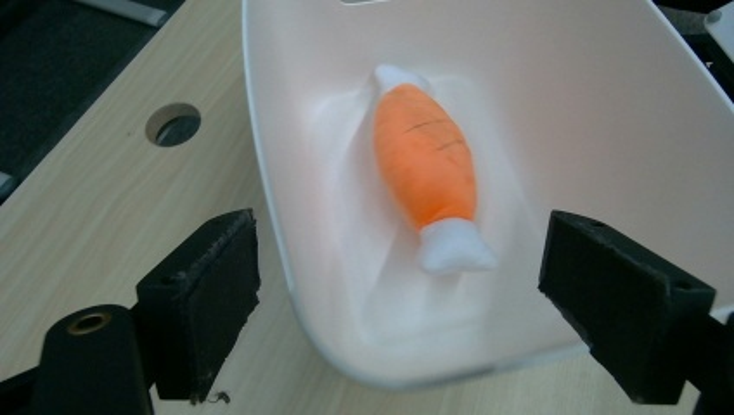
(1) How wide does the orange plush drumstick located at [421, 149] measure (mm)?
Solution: 60 mm.
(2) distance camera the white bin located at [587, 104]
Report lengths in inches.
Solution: 9.6 in.
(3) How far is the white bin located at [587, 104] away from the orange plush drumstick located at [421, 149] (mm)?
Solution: 112 mm.
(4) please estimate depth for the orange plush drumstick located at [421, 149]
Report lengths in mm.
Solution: 253 mm.
